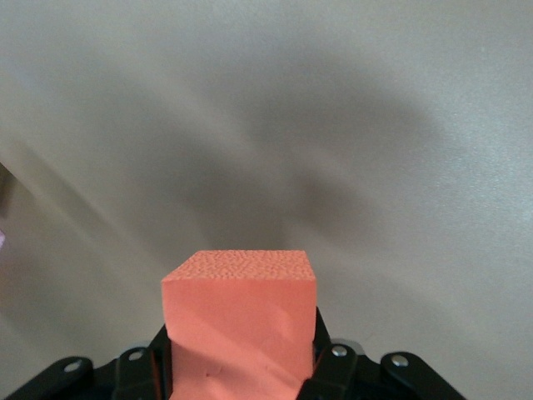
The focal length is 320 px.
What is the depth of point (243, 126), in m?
0.243
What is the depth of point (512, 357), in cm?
21.0
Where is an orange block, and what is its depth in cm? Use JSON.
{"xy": [239, 308], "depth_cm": 11.9}
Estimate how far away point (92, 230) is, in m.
0.325
